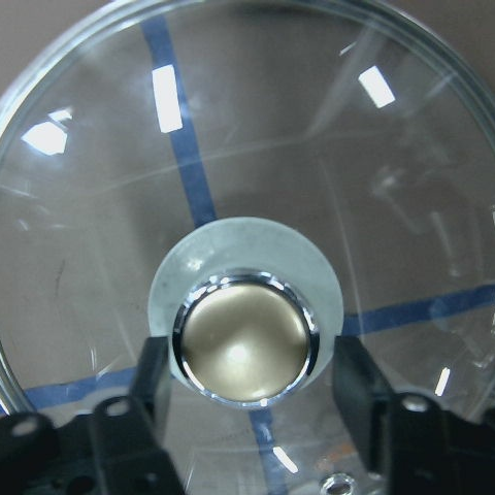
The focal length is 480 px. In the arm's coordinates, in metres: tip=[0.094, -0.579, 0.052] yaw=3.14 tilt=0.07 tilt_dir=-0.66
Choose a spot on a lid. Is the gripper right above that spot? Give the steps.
Lid: at (248, 180)
Spot straight below the gripper: (253, 362)
Error right in the image ~ -0.002 m
Error up in the image ~ 0.058 m
Image right, in the arm's axes = (cos(yaw), sin(yaw)) = (cos(3.14), sin(3.14)) = (-1.000, 0.002)
Image up, in the arm's axes = (-sin(yaw), cos(yaw)) = (-0.002, -1.000)
Move = error right * image right + error up * image up = -0.002 * (-1.000, 0.002) + 0.058 * (-0.002, -1.000) = (0.002, -0.058) m
New position = tip + move = (0.094, -0.579) + (0.002, -0.058) = (0.096, -0.637) m
Length of the move = sqrt(0.002**2 + (-0.058)**2) = 0.058 m
Lined up (within 0.02 m)? 0.058 >= 0.02, so no
